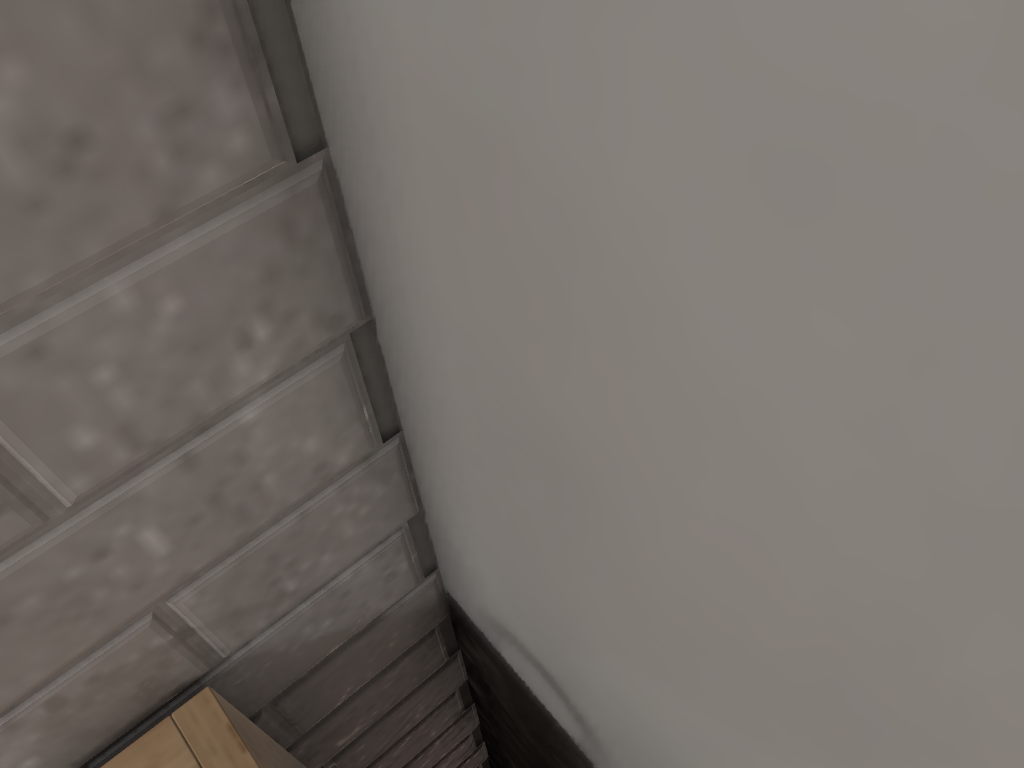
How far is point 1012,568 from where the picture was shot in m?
0.115

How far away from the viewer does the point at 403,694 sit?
57.0 centimetres

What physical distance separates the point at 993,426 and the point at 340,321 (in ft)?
0.690

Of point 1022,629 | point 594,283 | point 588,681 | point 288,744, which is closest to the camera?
point 1022,629

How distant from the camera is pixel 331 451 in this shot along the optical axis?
32.3 centimetres

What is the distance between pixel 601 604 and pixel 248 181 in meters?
0.165

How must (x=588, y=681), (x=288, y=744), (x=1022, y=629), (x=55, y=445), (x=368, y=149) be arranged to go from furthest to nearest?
(x=288, y=744), (x=588, y=681), (x=55, y=445), (x=368, y=149), (x=1022, y=629)

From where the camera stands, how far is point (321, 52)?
0.652 ft

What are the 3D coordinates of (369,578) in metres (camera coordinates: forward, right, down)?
(0.418, -0.070, 0.096)

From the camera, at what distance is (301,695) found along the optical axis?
0.455m

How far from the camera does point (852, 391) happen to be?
0.120 m

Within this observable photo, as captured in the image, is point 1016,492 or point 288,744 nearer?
point 1016,492

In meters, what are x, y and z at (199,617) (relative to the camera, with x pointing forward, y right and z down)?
(0.336, -0.123, 0.092)

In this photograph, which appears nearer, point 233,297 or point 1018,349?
point 1018,349

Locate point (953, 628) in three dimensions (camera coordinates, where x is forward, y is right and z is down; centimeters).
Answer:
(13.3, 6.9, 3.8)

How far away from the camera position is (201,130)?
20.0cm

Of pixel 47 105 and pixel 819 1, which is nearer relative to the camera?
pixel 819 1

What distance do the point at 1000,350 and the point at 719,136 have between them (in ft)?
0.141

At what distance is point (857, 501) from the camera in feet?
0.438

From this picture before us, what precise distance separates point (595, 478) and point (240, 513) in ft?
0.506

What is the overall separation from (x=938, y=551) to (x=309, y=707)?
41.9 centimetres

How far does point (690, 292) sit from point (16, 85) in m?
0.136

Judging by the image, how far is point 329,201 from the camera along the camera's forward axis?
242 mm
